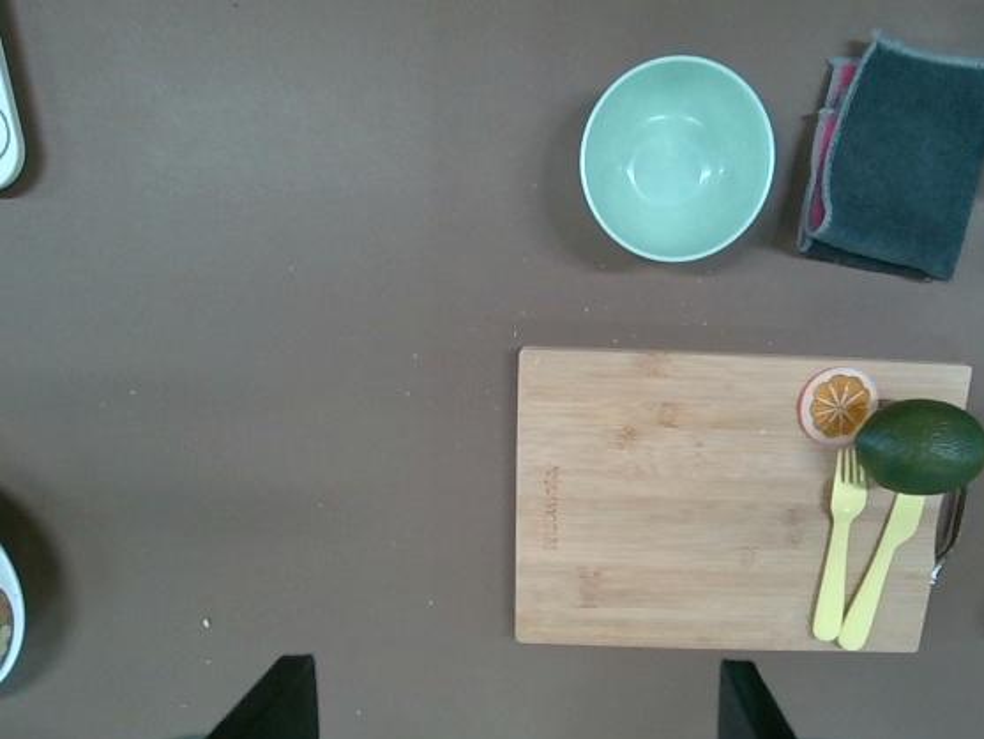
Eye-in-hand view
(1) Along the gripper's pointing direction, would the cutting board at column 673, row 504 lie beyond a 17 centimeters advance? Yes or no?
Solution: yes
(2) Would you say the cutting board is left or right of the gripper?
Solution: right
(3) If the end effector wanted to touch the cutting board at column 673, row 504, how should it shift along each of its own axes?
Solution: right: 9.3 centimeters, then down: 4.1 centimeters, then forward: 35.5 centimeters
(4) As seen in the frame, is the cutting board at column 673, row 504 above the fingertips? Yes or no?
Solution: yes
